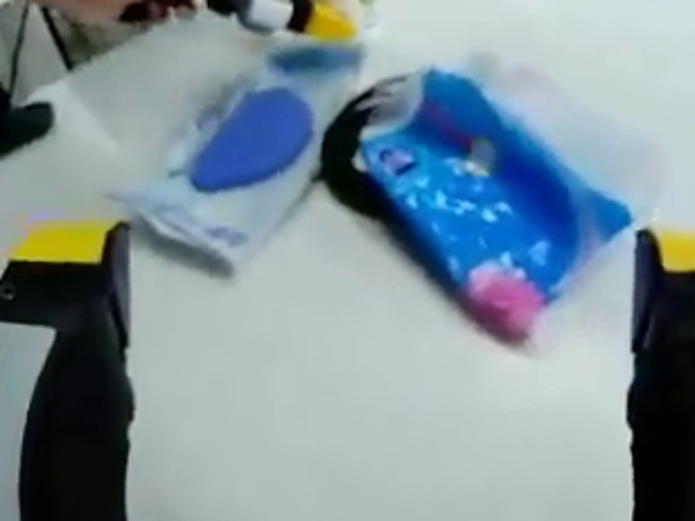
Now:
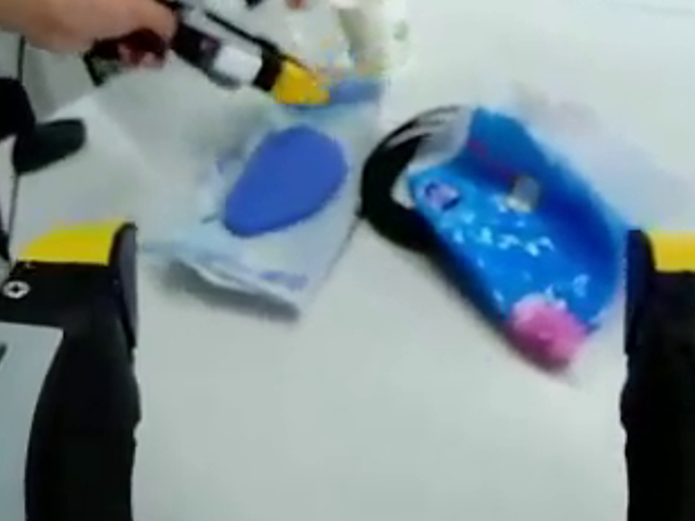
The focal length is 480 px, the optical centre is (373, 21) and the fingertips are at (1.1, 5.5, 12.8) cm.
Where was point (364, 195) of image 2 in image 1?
[324, 158]
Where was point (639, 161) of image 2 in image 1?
[602, 126]
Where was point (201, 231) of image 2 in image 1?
[166, 185]
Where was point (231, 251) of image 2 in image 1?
[186, 204]
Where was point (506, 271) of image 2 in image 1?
[462, 238]
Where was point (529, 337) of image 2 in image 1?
[484, 305]
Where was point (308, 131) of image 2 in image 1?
[284, 94]
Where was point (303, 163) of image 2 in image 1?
[276, 123]
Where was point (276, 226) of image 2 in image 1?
[240, 183]
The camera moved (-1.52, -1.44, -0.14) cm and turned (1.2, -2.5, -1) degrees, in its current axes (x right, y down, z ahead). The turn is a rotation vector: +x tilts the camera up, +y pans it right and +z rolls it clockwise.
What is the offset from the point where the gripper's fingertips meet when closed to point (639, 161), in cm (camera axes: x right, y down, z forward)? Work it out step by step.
In image 1: (602, 126)
Lens distortion: too large to triangulate
Depth ≈ 19.2 cm
Right of the camera ≈ 12.4 cm
Down from the camera ≈ 6.5 cm
From the fingertips = (right, down, depth) − fingertips = (12.4, 6.5, 19.2) − (1.1, 5.5, 12.8) = (11.3, 1.0, 6.4) cm
Between the fingers? no
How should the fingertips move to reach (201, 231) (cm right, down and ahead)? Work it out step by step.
In image 1: (166, 185)
Lens distortion: too large to triangulate
Depth ≈ 26.3 cm
Right of the camera ≈ -10.6 cm
Down from the camera ≈ 13.0 cm
From the fingertips = (right, down, depth) − fingertips = (-10.6, 13.0, 26.3) − (1.1, 5.5, 12.8) = (-11.7, 7.5, 13.5) cm
Between the fingers? no
